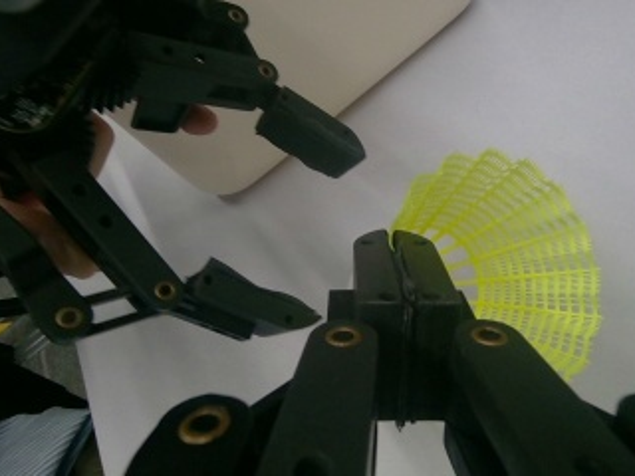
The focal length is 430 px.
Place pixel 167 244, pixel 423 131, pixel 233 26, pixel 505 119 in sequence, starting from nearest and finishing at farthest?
pixel 233 26 < pixel 505 119 < pixel 423 131 < pixel 167 244

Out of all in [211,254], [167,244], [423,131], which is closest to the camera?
[423,131]

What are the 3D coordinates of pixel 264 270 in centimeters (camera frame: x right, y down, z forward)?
(-3.0, 1.9, 25.6)

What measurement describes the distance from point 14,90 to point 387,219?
170 millimetres

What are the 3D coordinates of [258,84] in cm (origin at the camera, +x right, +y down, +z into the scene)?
(-2.0, -5.3, 15.2)

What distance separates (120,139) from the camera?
0.40 metres

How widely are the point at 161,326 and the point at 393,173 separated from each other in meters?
0.17

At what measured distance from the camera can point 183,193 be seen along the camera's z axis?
1.061 feet

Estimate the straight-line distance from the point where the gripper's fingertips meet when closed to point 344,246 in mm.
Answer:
128

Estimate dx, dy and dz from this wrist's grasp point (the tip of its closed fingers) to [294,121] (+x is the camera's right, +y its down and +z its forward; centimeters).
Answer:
(-2.7, -4.9, 4.8)

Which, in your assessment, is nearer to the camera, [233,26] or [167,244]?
[233,26]

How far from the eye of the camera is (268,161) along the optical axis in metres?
0.28

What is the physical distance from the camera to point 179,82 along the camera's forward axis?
142 millimetres

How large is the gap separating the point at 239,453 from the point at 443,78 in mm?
269

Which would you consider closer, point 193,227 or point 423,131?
point 423,131

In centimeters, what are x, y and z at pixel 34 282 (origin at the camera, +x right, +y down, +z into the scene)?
(-6.7, 1.1, 10.8)

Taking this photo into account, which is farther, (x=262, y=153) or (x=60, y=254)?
(x=262, y=153)

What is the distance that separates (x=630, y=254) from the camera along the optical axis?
0.568 feet

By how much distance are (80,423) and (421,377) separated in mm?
327

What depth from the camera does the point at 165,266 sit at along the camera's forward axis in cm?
12.4

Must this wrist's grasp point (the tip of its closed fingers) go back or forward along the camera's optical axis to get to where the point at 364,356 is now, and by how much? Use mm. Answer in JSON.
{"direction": "back", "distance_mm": 46}

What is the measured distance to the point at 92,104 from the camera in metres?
0.14

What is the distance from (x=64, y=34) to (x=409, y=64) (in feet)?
0.74

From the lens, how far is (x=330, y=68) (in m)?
0.25

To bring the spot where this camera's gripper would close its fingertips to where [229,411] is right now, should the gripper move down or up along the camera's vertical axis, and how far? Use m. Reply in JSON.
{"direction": "down", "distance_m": 0.016}

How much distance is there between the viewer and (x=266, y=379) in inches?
8.67

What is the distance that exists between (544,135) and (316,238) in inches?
5.37
